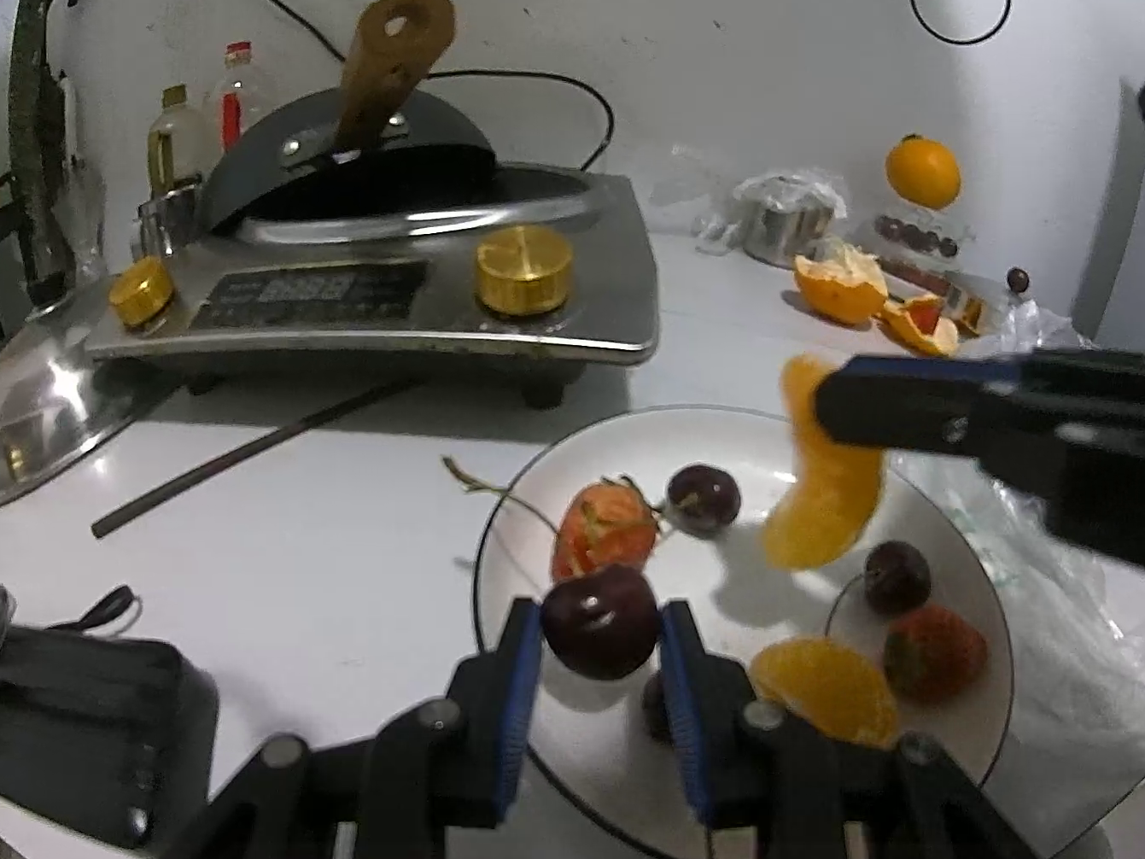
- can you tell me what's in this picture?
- a robot gripper holds a dark cherry over a white plate of fruit while another gripper holds an orange segment, with a cooker and a pan behind them on a white counter.
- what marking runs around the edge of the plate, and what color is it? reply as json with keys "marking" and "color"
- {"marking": "thin rim line", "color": "black"}
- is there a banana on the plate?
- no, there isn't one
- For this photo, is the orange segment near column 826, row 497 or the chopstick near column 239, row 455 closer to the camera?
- The orange segment.
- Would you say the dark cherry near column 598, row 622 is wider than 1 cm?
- Yes.
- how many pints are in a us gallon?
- 8 pints
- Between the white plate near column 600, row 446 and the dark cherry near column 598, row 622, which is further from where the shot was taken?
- The white plate.
